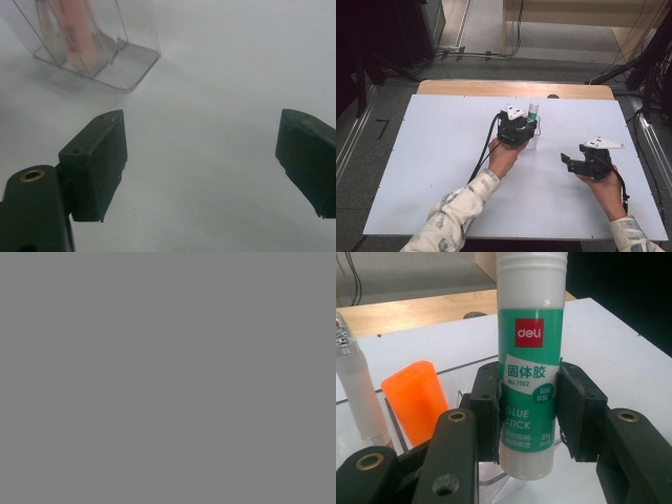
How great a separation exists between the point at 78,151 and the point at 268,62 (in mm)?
195

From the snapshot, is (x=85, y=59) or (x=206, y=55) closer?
(x=85, y=59)

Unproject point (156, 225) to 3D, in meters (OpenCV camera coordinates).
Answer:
(-0.007, 0.062, 0.142)

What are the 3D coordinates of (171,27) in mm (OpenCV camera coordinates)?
(4, -108, 251)

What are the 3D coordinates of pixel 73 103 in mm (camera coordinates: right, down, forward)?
(-81, -20, 205)

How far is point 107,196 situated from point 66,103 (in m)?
0.147

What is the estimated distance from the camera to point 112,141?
8.7cm

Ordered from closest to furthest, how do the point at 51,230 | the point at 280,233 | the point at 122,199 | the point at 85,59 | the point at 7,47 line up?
the point at 51,230
the point at 280,233
the point at 122,199
the point at 85,59
the point at 7,47

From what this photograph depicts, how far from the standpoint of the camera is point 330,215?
6.8cm

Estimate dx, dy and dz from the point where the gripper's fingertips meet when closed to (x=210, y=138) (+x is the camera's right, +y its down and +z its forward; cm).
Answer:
(1.5, 0.3, 6.0)

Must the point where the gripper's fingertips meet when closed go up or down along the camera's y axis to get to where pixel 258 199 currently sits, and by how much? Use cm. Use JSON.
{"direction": "down", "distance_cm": 4.1}

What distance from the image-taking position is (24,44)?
23.1 centimetres

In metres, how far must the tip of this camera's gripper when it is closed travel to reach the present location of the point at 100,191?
0.055

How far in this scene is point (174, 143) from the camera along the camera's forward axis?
172mm

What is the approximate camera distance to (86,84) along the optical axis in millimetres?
216

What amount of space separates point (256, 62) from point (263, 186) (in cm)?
12.0

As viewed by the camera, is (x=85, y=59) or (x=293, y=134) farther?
(x=85, y=59)

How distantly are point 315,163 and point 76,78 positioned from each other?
21.1cm

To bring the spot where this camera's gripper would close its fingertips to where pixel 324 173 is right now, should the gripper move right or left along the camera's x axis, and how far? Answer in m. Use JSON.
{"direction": "right", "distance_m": 0.030}

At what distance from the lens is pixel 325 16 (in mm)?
236

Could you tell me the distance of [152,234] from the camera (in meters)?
0.140

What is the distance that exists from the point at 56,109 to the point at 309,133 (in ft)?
0.639

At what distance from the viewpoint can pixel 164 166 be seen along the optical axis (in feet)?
0.535

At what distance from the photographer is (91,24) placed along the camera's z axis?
0.150 m

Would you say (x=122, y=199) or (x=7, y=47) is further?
(x=7, y=47)

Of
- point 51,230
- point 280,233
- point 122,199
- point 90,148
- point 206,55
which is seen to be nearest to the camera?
point 51,230

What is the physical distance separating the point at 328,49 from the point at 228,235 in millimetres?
200
